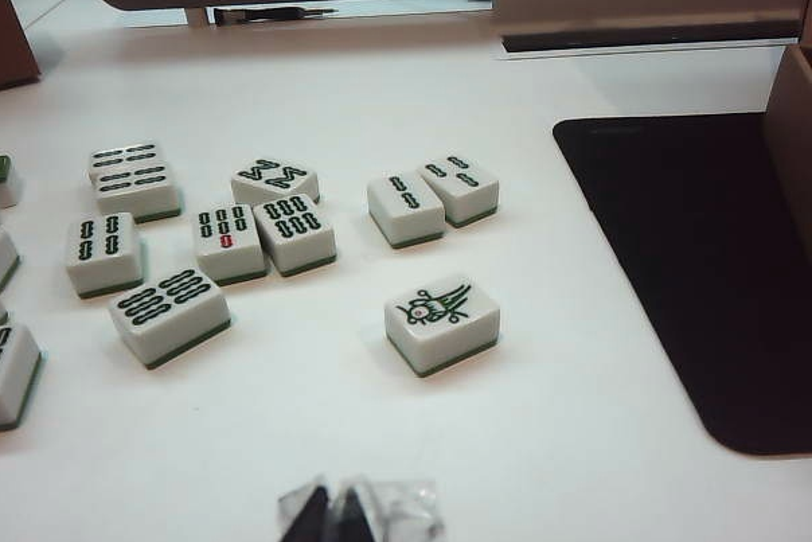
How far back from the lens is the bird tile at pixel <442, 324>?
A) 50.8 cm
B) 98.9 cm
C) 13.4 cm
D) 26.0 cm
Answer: D)
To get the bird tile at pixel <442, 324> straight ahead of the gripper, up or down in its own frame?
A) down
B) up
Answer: A)
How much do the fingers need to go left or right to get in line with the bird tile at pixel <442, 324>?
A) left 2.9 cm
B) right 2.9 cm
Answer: B)
